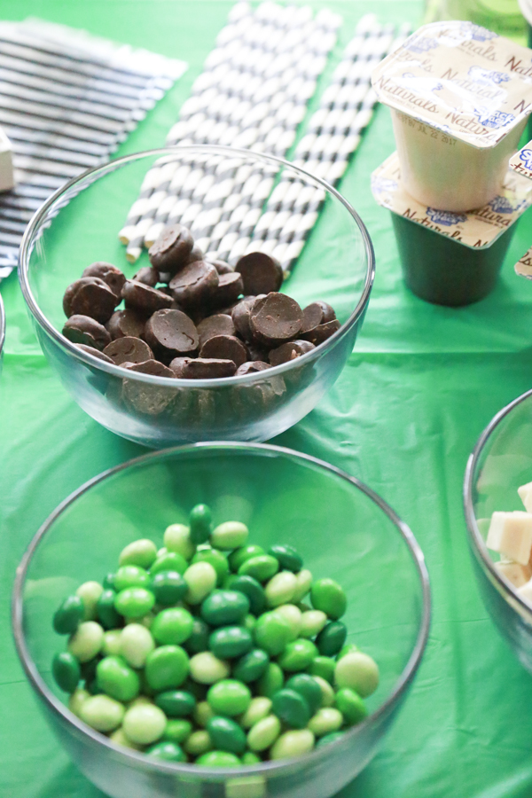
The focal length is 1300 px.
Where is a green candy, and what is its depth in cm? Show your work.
Position in the image: (167, 668)
Opposite edges: (150, 686), (183, 649)
Size in pixels = sqrt((183 - 150)^2 + (686 - 649)^2) = 50 px
Physical size: about 1.4 cm
Depth = focal length * physical size / size in pixels = 1300 * 1.4 / 50 = 36.4 cm
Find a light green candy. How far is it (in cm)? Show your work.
Position in the image: (136, 644)
Opposite edges: (136, 623), (136, 667)
Size in pixels = 667 - 623 = 44 px
Physical size: about 1.2 cm
Depth = focal length * physical size / size in pixels = 1300 * 1.2 / 44 = 35.5 cm
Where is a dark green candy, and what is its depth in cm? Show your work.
Position in the image: (224, 607)
Opposite edges: (201, 612), (248, 603)
Size in pixels = sqrt((248 - 201)^2 + (612 - 603)^2) = 48 px
Physical size: about 1.4 cm
Depth = focal length * physical size / size in pixels = 1300 * 1.4 / 48 = 37.9 cm
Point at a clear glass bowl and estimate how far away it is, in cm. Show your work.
Position in the image: (168, 398)
Opposite edges: (19, 270), (354, 342)
Size in pixels = sqrt((354 - 19)^2 + (342 - 270)^2) = 343 px
Physical size: about 12.6 cm
Depth = focal length * physical size / size in pixels = 1300 * 12.6 / 343 = 47.8 cm
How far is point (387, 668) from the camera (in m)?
0.39
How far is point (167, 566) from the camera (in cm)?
39.0
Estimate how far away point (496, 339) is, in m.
0.54
